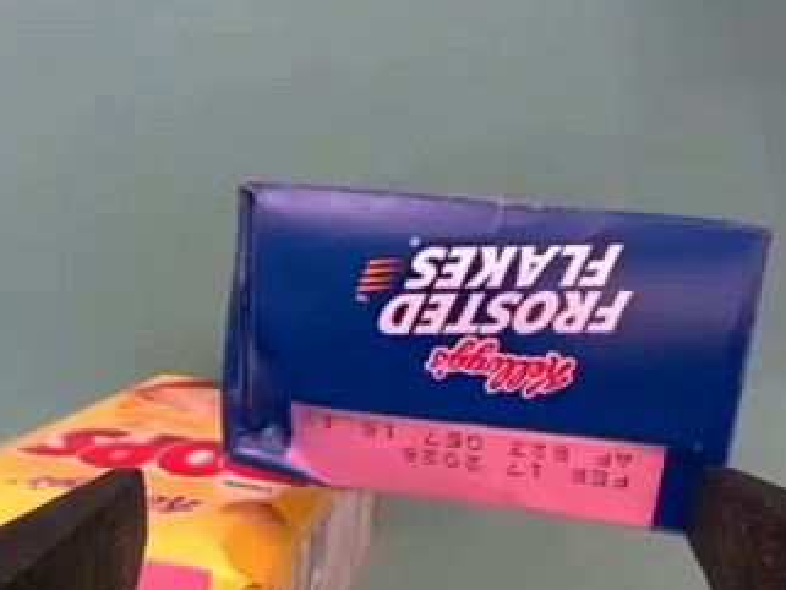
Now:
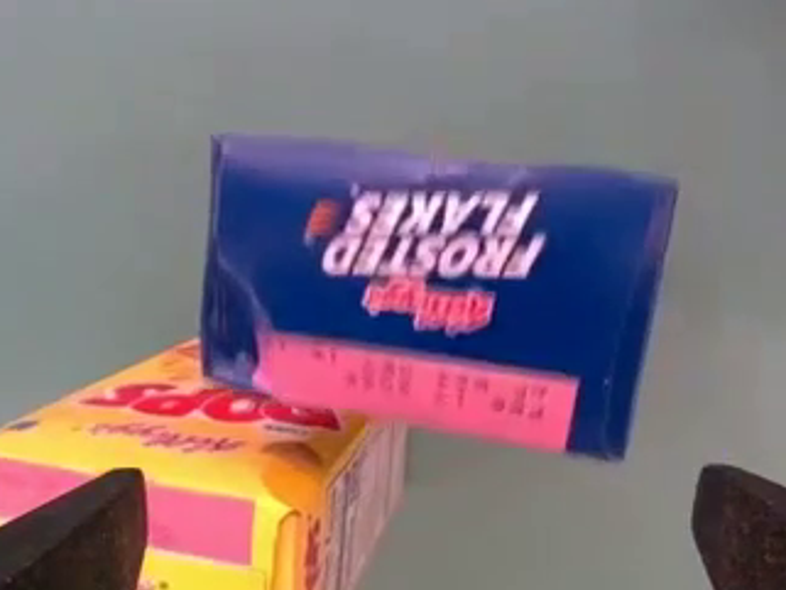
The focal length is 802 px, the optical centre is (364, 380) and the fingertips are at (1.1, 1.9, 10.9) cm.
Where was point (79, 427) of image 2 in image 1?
[17, 479]
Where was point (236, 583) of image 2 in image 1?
out of view
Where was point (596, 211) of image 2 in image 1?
[687, 262]
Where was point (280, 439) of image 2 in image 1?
[241, 497]
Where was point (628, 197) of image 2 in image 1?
[721, 246]
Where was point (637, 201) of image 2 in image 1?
[731, 251]
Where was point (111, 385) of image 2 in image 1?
[57, 431]
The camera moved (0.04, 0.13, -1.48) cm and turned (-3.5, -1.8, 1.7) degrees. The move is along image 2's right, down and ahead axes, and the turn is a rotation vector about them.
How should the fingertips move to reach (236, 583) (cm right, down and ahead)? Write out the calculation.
In image 1: out of view, so can't triangulate
Estimated depth ≈ 14.7 cm
Right of the camera = (x - centre x) · depth / focal length = (236 - 364) · 14.7 / 802 = -2.3 cm
Down from the camera = (y - centre y) · depth / focal length = (583 - 380) · 14.7 / 802 = 3.7 cm
Offset = (right, down, depth) - fingertips = (-2.3, 3.7, 14.7) - (1.1, 1.9, 10.9) = (-3.4, 1.8, 3.8) cm
If I closed now, would that point be between the fingertips? no
